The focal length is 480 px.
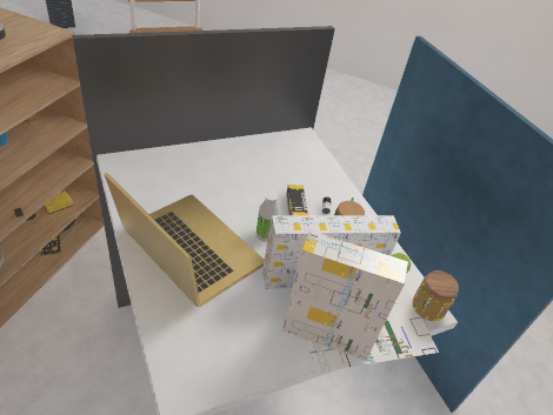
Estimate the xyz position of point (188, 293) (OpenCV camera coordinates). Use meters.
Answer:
(-0.202, 0.198, 1.109)

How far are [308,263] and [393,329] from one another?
35.8 centimetres

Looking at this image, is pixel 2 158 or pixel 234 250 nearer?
pixel 234 250

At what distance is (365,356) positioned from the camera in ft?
3.493

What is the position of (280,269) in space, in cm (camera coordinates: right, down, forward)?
(1.0, 14.9, 113.7)

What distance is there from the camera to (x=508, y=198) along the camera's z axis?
4.620 feet

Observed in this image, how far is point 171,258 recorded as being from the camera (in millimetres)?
1059

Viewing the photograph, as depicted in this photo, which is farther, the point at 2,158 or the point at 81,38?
the point at 2,158

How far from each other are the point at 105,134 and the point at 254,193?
47.4 centimetres

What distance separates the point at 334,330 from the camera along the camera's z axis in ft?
3.410

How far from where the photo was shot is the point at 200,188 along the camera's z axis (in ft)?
4.659

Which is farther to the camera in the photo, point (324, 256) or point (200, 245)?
point (200, 245)

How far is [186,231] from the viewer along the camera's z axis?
1274 millimetres

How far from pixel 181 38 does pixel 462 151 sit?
941 millimetres

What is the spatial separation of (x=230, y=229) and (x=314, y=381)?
2.943ft

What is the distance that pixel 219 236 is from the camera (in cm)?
127.5

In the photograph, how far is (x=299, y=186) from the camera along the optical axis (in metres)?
1.428

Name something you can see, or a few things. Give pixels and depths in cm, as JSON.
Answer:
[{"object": "jar", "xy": [435, 295], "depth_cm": 111.3}, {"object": "laptop", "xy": [197, 235], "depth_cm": 126.8}, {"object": "box", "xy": [342, 294], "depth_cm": 95.4}, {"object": "bottle", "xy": [265, 215], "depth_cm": 123.3}]
